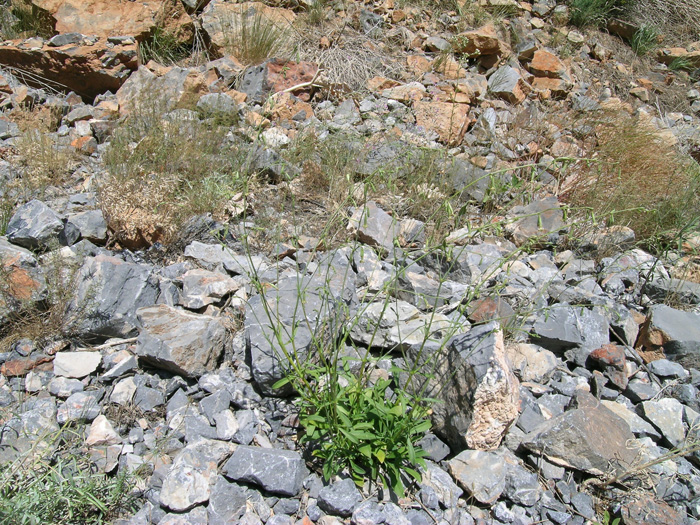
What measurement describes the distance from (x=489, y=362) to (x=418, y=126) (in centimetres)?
295

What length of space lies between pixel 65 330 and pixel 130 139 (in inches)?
71.3

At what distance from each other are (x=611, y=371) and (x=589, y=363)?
0.11 m

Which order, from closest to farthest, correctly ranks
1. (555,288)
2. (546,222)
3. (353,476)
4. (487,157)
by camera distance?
(353,476) → (555,288) → (546,222) → (487,157)

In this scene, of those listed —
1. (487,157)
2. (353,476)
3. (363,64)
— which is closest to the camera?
(353,476)

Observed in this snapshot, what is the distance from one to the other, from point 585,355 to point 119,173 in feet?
9.69

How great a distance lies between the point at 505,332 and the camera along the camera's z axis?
2.71m

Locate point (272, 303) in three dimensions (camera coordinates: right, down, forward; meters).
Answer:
(-0.38, 0.20, 2.51)

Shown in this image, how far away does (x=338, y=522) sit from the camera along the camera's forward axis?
1.91 metres

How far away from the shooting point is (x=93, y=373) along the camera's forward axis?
2355mm

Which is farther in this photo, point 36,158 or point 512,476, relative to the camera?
point 36,158

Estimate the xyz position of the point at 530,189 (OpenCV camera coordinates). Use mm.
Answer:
(1361, -551, 3869)

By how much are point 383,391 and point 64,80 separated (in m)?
4.14

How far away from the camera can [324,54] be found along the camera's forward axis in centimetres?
535

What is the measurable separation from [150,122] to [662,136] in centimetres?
486

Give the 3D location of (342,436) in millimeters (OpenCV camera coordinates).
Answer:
(-29, 669, 1973)

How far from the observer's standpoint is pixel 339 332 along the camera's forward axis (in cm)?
243

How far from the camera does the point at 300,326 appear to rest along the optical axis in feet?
7.86

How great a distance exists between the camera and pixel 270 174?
378cm

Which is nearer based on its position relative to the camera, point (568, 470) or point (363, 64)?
point (568, 470)

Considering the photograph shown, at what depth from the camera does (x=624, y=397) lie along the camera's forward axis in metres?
2.59

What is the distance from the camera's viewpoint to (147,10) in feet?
16.4

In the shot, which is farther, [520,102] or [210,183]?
[520,102]
